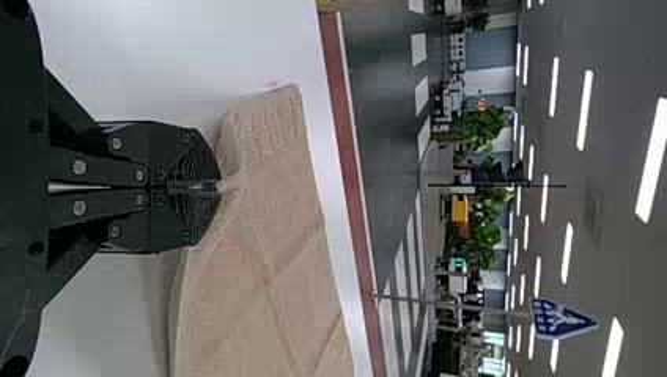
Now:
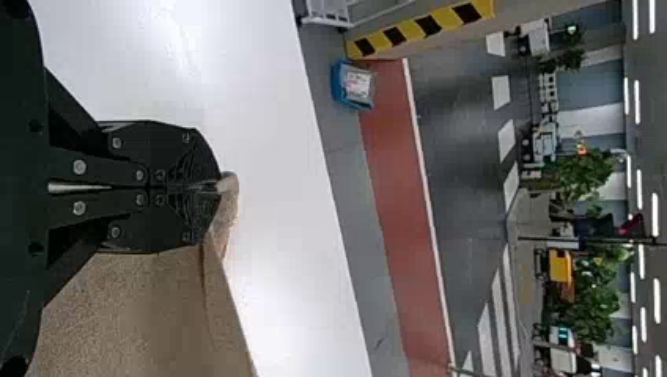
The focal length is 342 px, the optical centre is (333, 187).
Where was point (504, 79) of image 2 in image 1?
[421, 36]
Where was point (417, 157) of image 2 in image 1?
[348, 110]
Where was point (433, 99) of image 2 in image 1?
[362, 54]
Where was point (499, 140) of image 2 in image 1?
[415, 96]
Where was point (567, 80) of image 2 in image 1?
[473, 41]
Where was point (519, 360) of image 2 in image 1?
[425, 286]
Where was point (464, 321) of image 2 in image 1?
[384, 255]
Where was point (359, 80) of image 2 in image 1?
hidden
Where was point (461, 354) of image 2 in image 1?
[382, 282]
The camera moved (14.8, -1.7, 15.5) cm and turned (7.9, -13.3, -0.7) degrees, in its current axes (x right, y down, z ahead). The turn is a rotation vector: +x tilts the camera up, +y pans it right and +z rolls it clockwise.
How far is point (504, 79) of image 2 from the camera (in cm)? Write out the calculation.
Match in image 1: (421, 36)
Lens distortion: small
With the camera's turn undone = (421, 36) rotated by (-7.9, 13.3, 0.7) degrees = (507, 80)
Disparity in x = 507 − 504 = 3 px, too small to triangulate
Estimated depth ≈ 683.3 cm
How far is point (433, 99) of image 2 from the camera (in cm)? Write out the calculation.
Match in image 1: (362, 54)
Lens distortion: small
With the camera's turn undone = (362, 54) rotated by (-7.9, 13.3, 0.7) degrees = (443, 102)
Disparity in x = 443 − 433 = 10 px
Pixels from centre = 443 − 333 = 110 px
Depth = (focal length × move right − pixels from centre × move ahead) / disparity = (342 × 14.8 − 110 × 15.5) / 10 = (5061.6 − 1705) / 10 = 3356.6 / 10 = 335.7 cm
